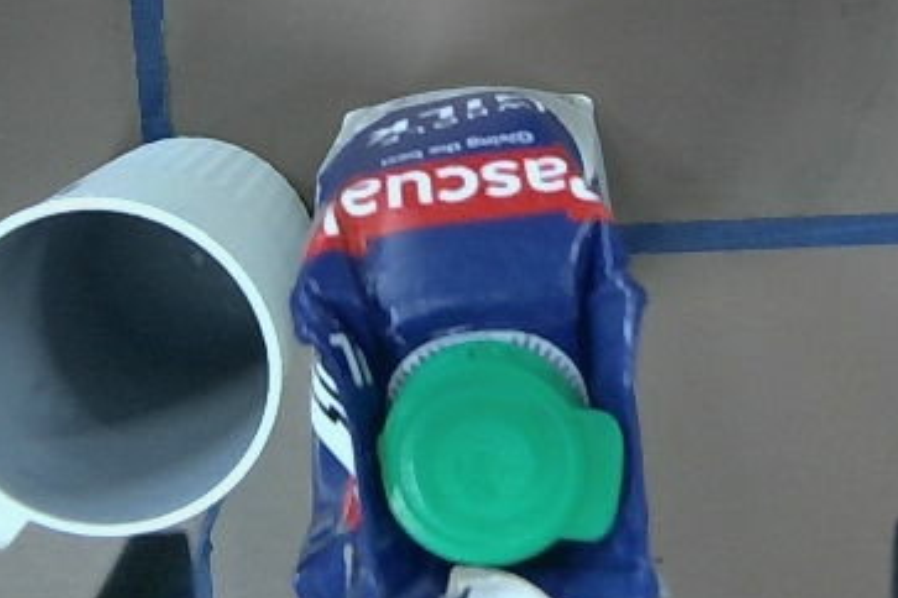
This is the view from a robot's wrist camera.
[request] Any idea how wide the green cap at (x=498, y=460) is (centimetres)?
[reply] 3.5cm
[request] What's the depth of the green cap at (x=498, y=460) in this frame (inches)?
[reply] 6.4in
